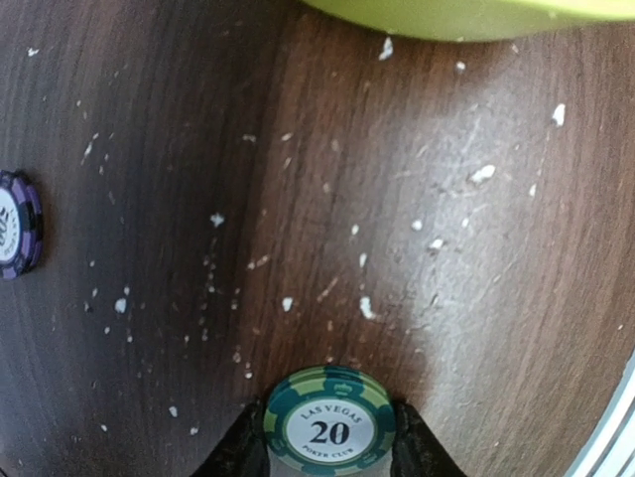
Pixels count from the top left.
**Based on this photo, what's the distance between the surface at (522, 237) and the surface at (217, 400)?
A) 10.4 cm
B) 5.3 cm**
A

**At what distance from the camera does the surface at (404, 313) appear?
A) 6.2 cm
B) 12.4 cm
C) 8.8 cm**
C

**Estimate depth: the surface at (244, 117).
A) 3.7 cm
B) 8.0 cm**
B

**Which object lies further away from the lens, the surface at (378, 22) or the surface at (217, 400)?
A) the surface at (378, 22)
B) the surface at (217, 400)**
B

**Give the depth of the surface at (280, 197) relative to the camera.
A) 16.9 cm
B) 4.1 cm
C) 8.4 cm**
C

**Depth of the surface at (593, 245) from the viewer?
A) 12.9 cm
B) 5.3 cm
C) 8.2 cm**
C

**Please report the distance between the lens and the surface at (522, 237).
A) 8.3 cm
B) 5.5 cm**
A

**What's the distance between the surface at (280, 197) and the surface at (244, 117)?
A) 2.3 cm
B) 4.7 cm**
A

